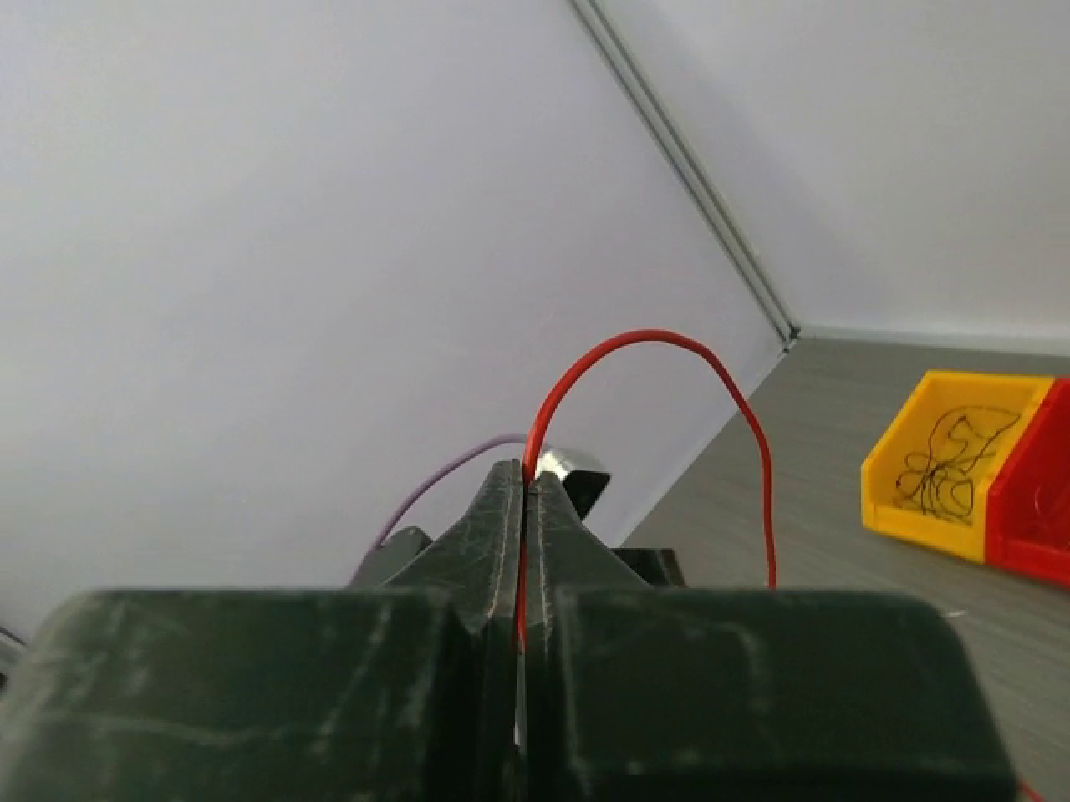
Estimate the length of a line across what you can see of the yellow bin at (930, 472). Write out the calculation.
Actual size: about 18.0 cm
Edge pixels: (912, 539), (976, 374)
Size in pixels = sqrt((976 - 912)^2 + (539 - 374)^2) = 177 px
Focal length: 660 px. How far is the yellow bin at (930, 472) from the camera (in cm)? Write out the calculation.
Depth = focal length * actual size / size in pixels = 660 * 18.0 / 177 = 67.1 cm
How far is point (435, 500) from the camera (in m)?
0.872
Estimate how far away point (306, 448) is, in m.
0.792
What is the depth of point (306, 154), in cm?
74.3
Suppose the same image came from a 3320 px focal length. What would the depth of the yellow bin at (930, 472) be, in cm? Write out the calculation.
Depth = focal length * actual size / size in pixels = 3320 * 18.0 / 177 = 337.6 cm
